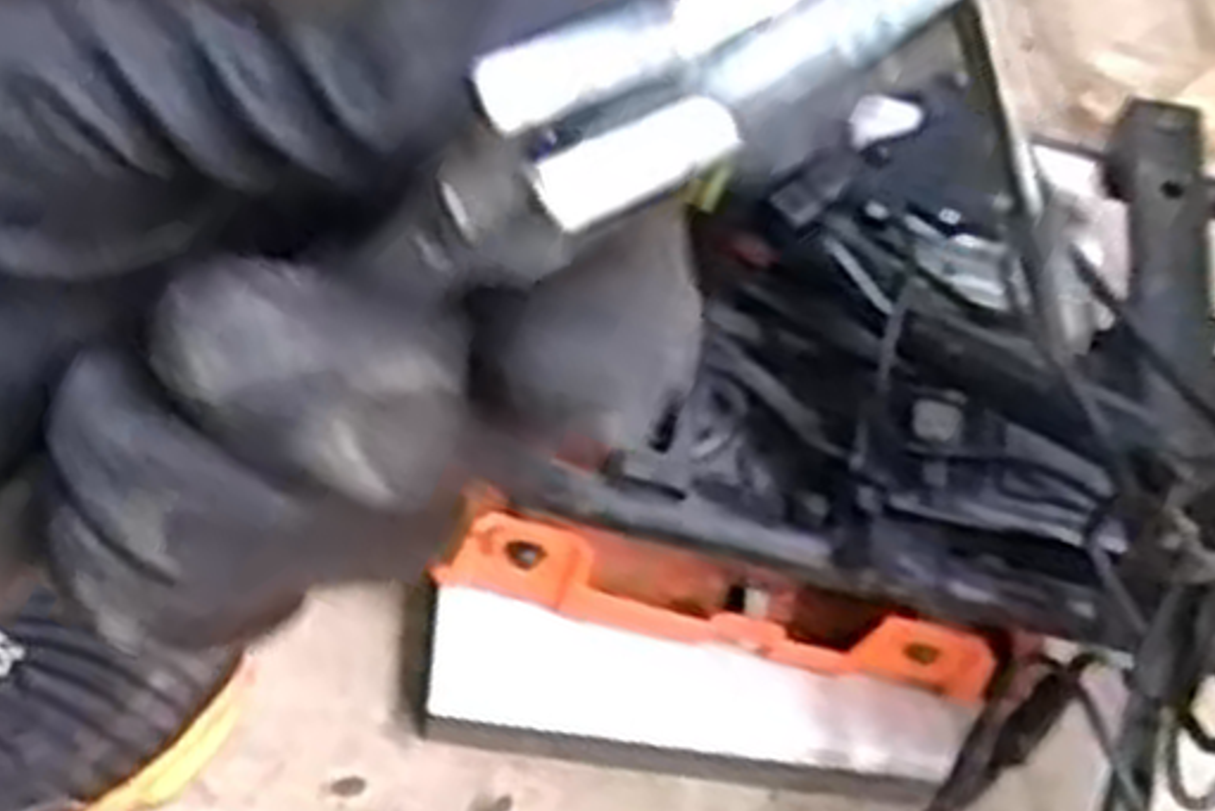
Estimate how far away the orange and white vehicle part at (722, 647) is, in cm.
67.1
